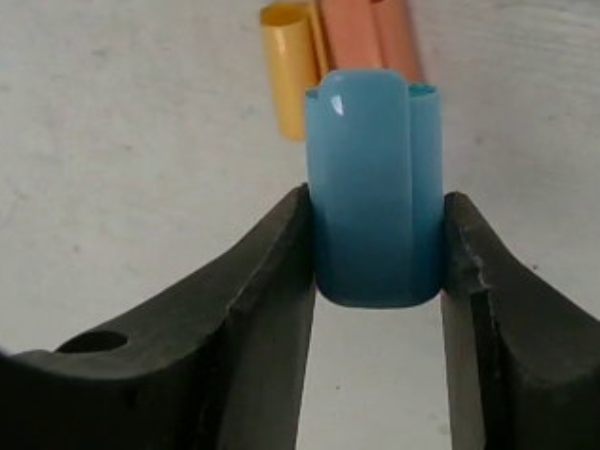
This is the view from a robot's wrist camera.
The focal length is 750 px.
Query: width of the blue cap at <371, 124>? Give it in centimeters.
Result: 2.3
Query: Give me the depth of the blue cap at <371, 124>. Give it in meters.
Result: 0.123
